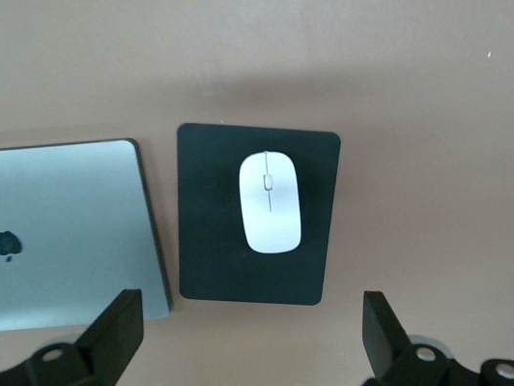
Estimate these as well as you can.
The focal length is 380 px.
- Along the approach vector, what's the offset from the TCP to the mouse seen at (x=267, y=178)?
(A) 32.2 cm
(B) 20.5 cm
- (B)
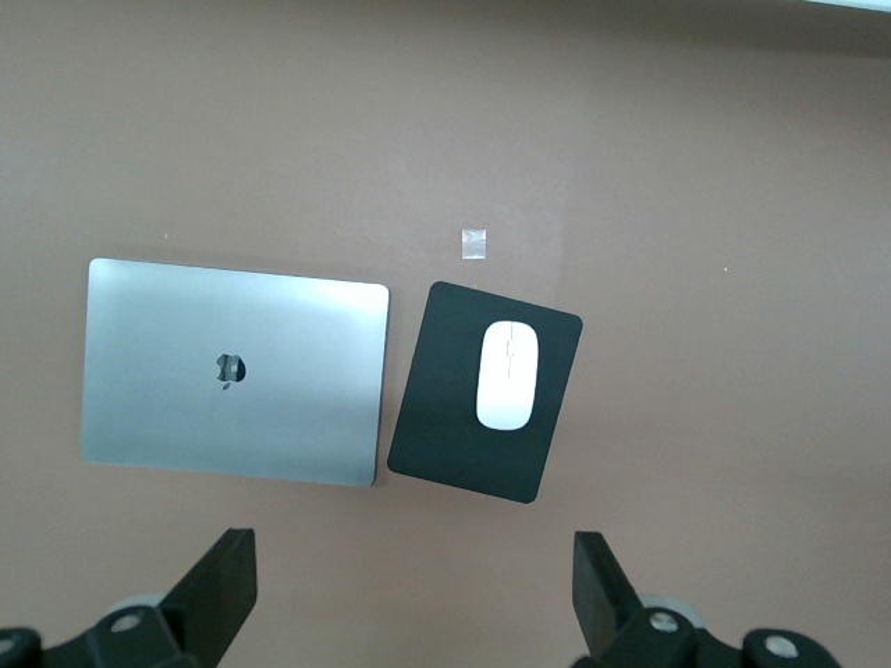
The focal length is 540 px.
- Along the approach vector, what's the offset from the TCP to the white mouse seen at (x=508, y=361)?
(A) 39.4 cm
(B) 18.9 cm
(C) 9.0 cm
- (A)
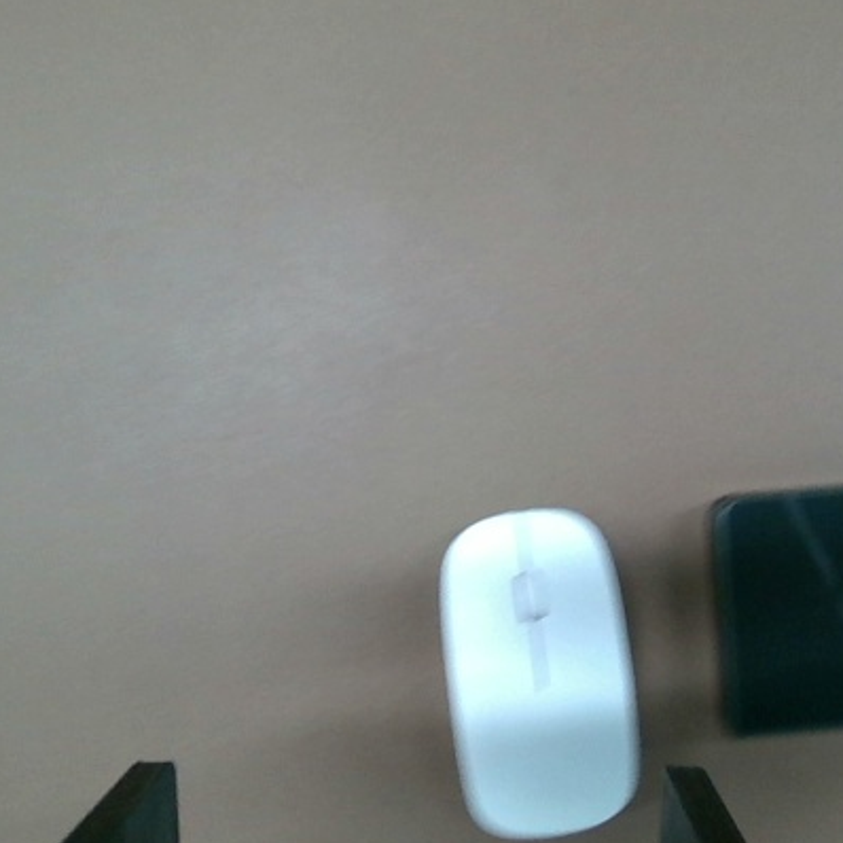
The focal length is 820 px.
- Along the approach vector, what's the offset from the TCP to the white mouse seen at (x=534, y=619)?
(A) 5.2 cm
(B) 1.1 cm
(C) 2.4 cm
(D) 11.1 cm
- (D)
